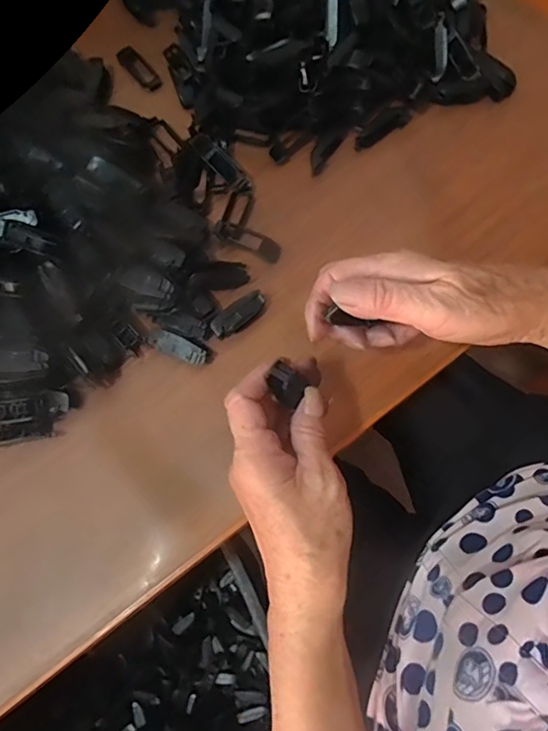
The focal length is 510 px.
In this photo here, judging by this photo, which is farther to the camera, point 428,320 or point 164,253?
point 164,253

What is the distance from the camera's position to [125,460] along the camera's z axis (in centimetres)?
38.8

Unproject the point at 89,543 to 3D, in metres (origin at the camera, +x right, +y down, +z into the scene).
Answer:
(-0.136, 0.132, 0.373)

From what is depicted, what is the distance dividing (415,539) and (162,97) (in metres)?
0.508

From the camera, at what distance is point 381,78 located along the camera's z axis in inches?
16.89

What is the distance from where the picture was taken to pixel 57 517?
379mm

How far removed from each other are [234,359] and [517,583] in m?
0.248

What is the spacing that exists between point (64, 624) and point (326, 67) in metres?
0.471

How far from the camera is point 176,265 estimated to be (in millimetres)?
394

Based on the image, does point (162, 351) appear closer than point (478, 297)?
No

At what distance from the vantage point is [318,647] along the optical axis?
0.258 meters

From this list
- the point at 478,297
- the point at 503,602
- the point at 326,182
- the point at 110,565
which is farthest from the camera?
the point at 326,182

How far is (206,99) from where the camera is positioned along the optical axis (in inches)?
17.71

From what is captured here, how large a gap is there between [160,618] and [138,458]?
591mm

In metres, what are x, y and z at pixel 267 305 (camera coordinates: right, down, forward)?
(-0.006, -0.049, 0.415)

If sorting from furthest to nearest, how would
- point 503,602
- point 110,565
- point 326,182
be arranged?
point 326,182 → point 110,565 → point 503,602

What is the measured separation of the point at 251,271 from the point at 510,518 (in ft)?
0.949

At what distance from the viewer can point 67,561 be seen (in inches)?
14.58

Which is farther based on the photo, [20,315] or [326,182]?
[326,182]

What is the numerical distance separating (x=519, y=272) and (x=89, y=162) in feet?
1.117

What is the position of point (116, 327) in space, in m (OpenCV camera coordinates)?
(-0.122, -0.030, 0.394)

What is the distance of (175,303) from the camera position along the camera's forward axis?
0.383 meters

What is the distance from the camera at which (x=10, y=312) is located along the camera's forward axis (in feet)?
1.228
